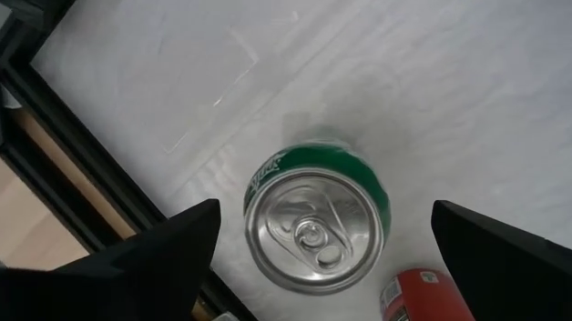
Prompt: Find the distance between the spot at (301, 250) and the camera. In cm, please.
Response: 11.4

Prompt: Quick one: depth of the spot at (311, 168) (cm)?
Response: 11.2

Prompt: Measure how much further back the spot at (39, 45) is relative to the spot at (342, 36). In cm, please.
Response: 3.9

Prompt: Estimate depth: the spot at (322, 219). In cm, please.
Response: 11.1

